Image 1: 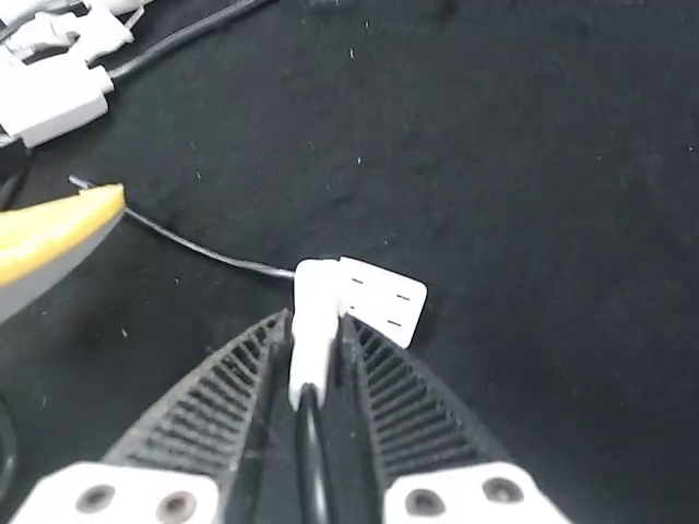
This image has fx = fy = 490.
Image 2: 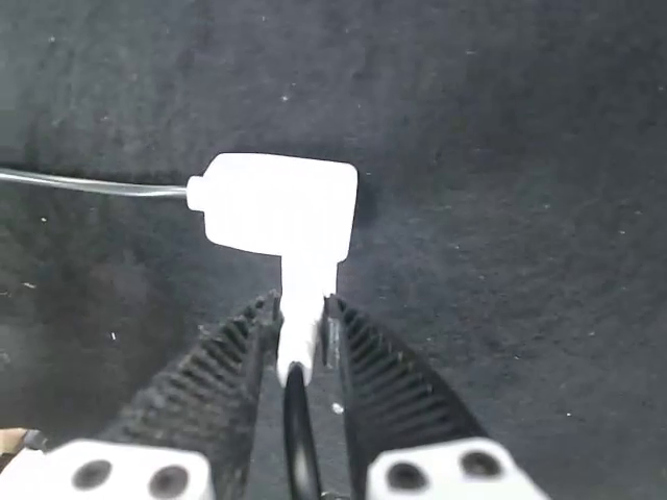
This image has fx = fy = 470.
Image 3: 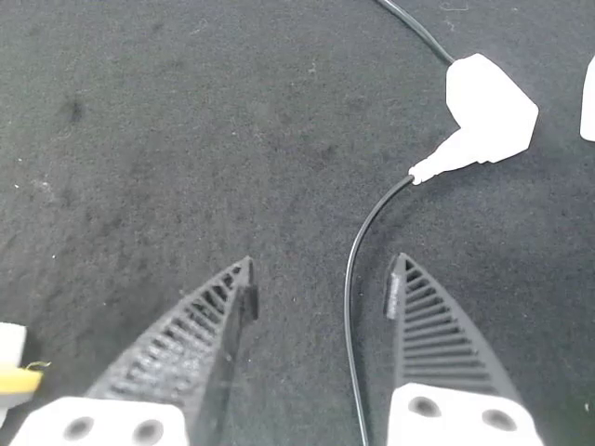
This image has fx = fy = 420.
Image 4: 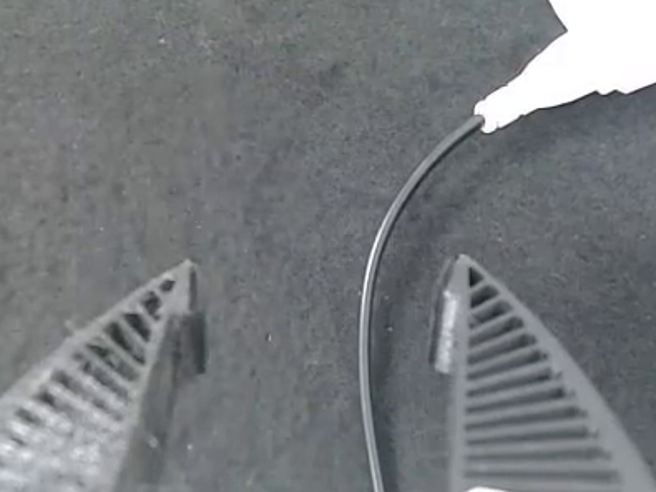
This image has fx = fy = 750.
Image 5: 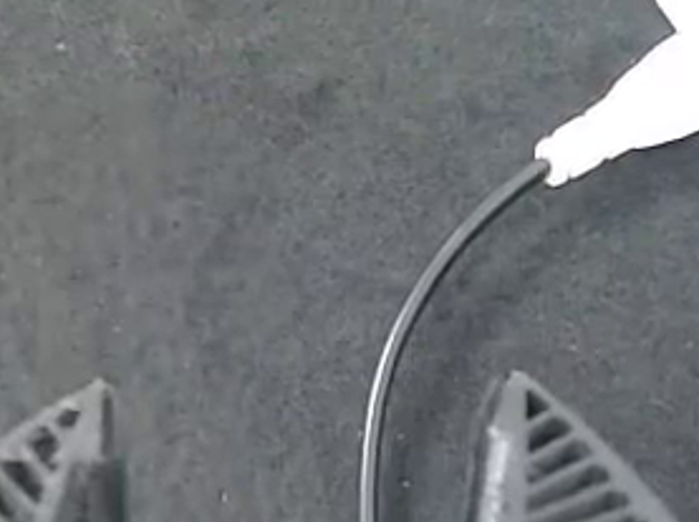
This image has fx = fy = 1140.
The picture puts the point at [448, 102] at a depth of 223 millimeters.
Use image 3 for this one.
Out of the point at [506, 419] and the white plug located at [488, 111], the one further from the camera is the white plug located at [488, 111].
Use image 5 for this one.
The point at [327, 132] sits 223 millimeters from the camera.
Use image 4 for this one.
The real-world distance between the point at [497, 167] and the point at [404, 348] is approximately 55 millimeters.
